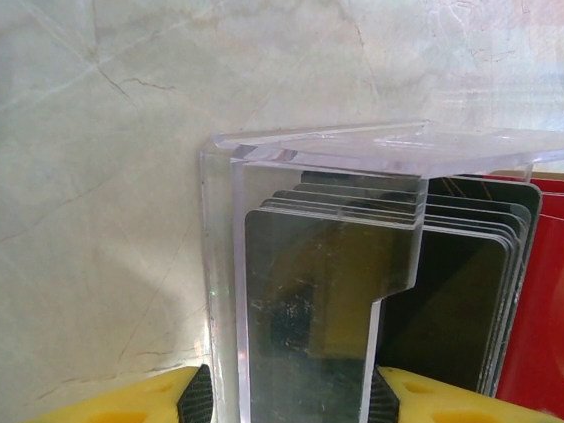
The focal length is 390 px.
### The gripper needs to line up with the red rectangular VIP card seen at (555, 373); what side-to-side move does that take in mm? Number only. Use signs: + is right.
67

